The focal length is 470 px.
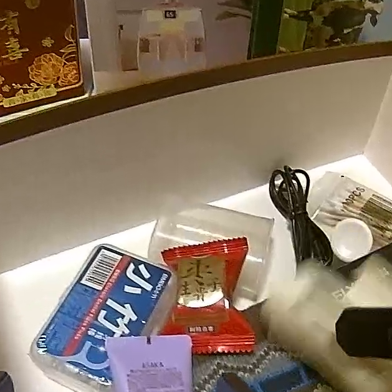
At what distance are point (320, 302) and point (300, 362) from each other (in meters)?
0.04

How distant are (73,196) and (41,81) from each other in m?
0.17

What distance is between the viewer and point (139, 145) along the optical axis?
0.27 metres

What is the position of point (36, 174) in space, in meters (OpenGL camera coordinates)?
(-0.086, 0.013, -0.244)

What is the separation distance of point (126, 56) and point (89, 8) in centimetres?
5.3

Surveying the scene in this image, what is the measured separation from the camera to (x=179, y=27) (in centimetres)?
36.2

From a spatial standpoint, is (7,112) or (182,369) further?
(7,112)

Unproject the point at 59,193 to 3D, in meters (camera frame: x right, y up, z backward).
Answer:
(-0.078, 0.002, -0.261)

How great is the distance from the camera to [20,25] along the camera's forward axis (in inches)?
13.72

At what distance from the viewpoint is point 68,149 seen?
243 mm

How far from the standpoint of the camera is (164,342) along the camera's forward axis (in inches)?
8.91

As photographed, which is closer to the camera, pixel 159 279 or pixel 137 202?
pixel 159 279

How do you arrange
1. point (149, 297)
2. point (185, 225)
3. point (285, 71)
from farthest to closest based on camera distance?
point (185, 225)
point (285, 71)
point (149, 297)

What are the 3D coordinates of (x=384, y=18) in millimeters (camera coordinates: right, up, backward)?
(167, 157, -362)

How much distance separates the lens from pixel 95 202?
0.28 metres

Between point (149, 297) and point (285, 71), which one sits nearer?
point (149, 297)

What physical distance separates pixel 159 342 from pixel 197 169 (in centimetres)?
12.1

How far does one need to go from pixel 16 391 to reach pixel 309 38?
1.142ft

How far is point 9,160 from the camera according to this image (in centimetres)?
22.9

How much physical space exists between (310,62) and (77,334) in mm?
217

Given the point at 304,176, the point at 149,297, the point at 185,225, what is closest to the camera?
the point at 149,297

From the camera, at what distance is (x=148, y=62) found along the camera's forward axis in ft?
1.25

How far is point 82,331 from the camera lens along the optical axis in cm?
22.9
